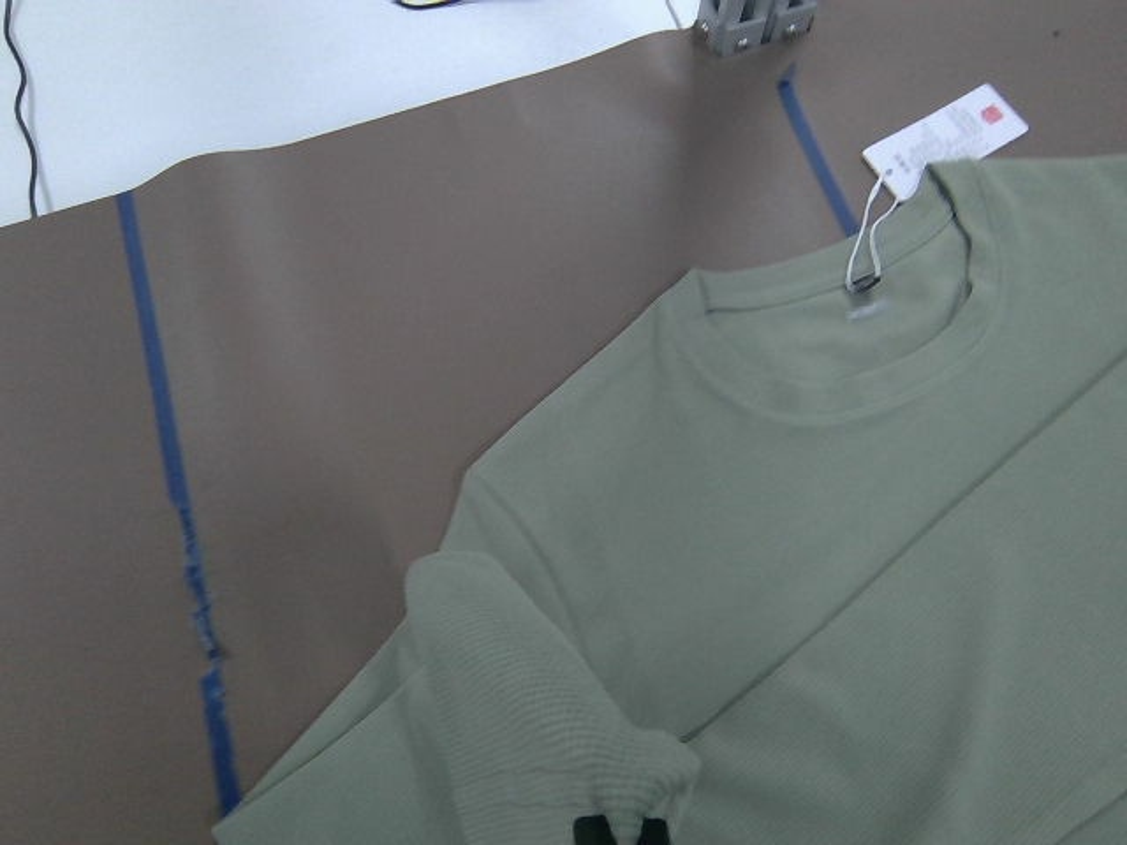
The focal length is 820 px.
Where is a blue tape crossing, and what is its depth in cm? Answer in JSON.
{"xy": [213, 694], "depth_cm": 39.7}
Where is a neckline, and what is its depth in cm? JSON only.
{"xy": [948, 201], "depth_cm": 48.0}
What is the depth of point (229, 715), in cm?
39.4
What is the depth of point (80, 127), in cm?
62.6
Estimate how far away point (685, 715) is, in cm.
39.0
